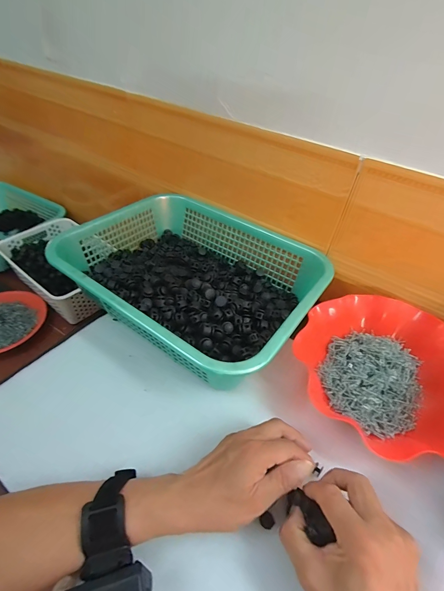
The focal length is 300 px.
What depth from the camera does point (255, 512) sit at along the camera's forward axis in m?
0.27

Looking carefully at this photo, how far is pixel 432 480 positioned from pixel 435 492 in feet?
0.04

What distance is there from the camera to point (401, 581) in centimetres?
22.4

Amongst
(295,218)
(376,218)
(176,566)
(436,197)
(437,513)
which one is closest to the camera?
(176,566)

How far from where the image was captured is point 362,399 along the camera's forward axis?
1.255ft

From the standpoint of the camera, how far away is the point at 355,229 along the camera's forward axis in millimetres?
463

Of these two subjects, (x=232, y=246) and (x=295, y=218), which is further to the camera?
(x=232, y=246)

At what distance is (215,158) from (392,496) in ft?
1.88

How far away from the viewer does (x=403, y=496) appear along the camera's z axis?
336 mm

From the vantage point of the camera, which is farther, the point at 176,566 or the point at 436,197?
the point at 436,197

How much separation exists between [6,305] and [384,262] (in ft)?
2.90

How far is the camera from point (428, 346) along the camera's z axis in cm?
42.9

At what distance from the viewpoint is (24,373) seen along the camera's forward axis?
42.0 centimetres

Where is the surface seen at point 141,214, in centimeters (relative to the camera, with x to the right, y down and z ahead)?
(-16.1, -16.3, 60.0)

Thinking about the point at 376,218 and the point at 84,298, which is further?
the point at 84,298

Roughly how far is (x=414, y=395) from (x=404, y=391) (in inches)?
0.61

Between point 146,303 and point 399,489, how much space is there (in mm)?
378

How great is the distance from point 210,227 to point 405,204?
343mm

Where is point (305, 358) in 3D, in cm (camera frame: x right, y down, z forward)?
(12.1, 9.1, 43.2)

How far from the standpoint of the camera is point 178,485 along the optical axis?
0.29 meters

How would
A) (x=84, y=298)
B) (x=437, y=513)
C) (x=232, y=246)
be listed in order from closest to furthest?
(x=437, y=513)
(x=232, y=246)
(x=84, y=298)

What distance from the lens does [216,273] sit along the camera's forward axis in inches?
20.07

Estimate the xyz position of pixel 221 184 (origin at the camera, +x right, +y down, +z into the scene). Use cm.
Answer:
(-0.1, -21.5, 57.7)
